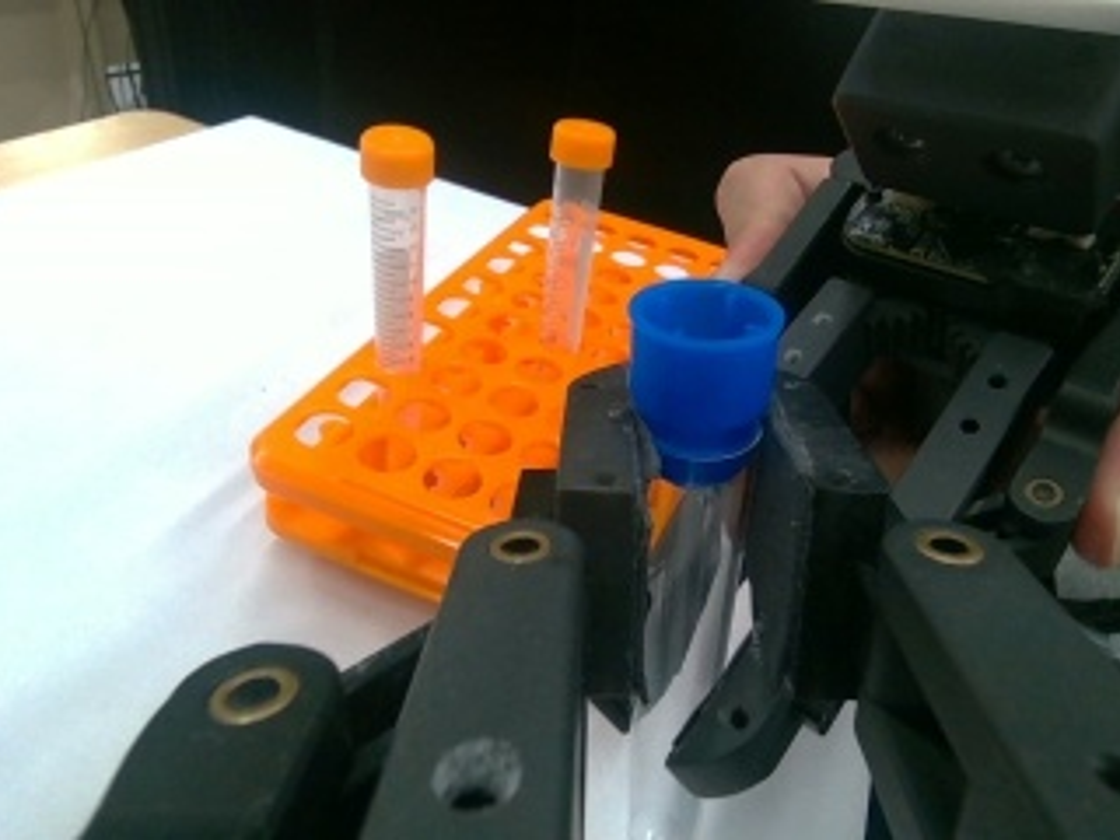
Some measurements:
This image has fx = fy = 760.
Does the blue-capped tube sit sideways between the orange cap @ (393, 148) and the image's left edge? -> no
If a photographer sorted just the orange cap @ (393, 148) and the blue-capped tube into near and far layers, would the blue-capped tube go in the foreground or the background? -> the foreground
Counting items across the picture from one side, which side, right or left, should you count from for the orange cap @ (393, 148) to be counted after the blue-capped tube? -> right
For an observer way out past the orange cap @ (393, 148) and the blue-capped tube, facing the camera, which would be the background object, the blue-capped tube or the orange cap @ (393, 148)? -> the blue-capped tube
